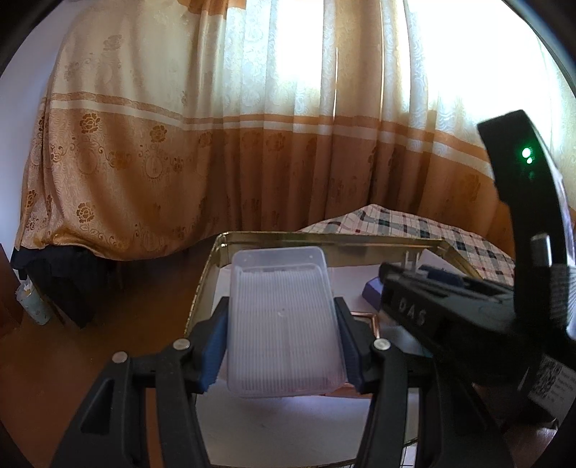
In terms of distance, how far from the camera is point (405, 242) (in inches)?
9.26

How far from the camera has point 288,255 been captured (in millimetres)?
124

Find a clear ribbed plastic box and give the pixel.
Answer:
[283, 324]

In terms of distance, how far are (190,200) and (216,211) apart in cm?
19.9

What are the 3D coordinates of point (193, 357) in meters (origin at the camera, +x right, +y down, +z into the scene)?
(-0.033, 0.041, 0.069)

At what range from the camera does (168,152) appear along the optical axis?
808 mm

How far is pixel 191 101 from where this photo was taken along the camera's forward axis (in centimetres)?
81.7

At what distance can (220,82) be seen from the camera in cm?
85.2

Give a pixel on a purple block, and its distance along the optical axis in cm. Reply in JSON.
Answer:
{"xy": [373, 293], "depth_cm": 19.3}

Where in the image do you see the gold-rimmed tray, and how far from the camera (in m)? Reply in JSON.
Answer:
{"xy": [324, 239], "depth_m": 0.225}

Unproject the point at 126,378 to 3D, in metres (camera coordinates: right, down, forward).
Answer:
(-0.053, 0.045, 0.051)

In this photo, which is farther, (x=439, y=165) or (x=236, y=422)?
(x=439, y=165)

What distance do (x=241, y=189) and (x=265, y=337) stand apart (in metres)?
1.033

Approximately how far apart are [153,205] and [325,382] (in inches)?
38.18

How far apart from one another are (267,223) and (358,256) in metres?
0.793

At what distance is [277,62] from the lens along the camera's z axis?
61.0cm

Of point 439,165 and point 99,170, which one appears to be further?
point 99,170

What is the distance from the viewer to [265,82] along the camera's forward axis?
0.673m

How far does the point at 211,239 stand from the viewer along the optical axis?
130.0 cm

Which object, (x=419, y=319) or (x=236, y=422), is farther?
(x=236, y=422)
